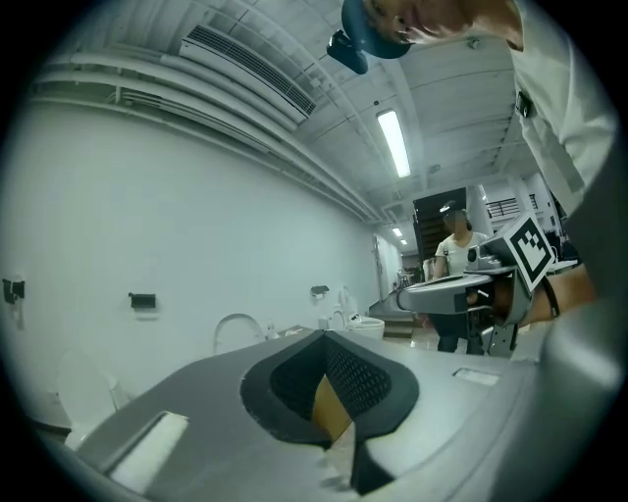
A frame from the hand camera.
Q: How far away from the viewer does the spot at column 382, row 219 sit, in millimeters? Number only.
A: 3570
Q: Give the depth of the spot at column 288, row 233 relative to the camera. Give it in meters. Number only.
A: 1.72
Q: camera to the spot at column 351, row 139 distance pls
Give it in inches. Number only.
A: 65
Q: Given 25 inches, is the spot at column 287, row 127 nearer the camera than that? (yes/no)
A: No.
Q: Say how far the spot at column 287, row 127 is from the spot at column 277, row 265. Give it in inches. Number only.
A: 55
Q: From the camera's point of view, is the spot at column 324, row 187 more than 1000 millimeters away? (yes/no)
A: Yes.
